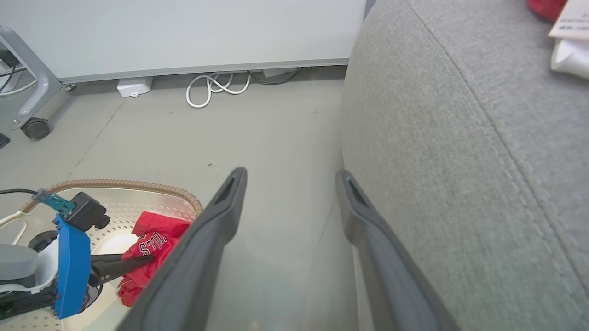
### depth from camera for the clothing at <154, 241>
Close to 33.0 cm.

### Depth of the seat at <460, 137> from the viewer?
Its depth is about 12.3 cm.

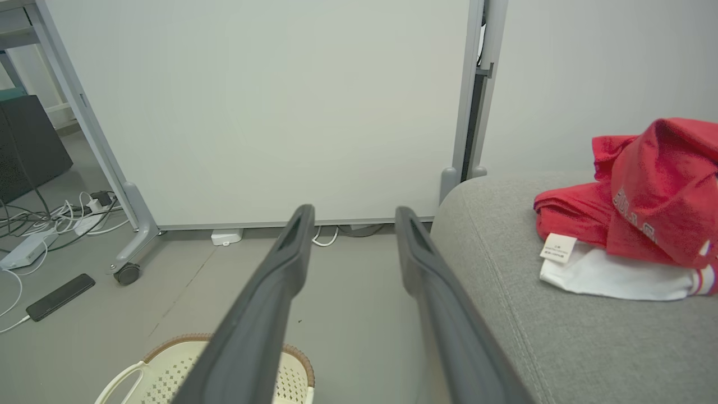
### depth from camera for the seat at <533, 336>
Close to 22.8 cm.

### Depth of the clothing at <645, 196> from the viewer?
Its depth is about 20.8 cm.

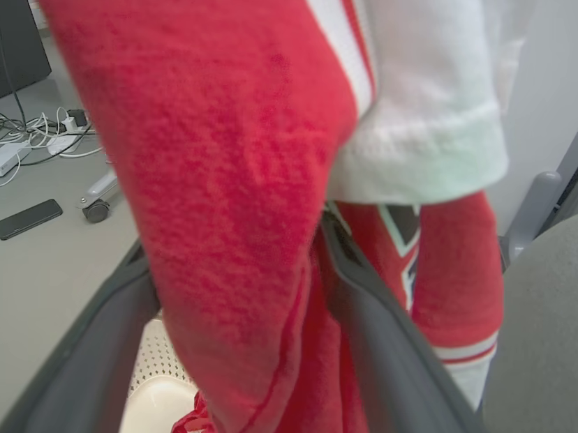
### depth from camera for the cream basket at <150, 365>
Close to 51.1 cm.

### Depth of the point at <114, 233> from the viewer?
Its depth is about 80.2 cm.

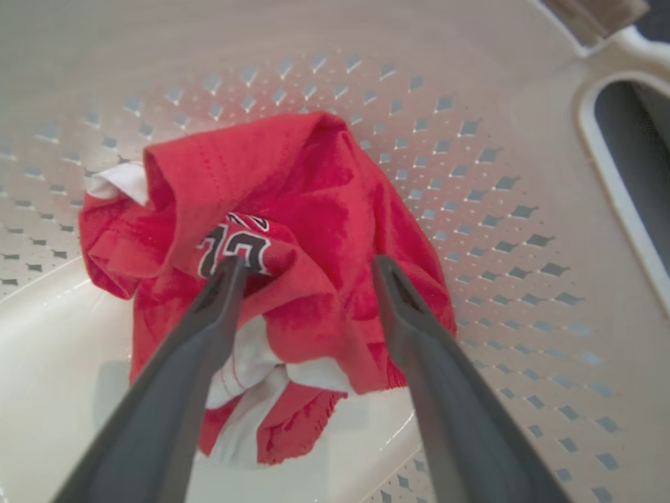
### depth from camera for the point at <558, 195>
Close to 11.3 cm.

### Depth of the point at <511, 105> from the viewer?
Its depth is about 10.7 cm.

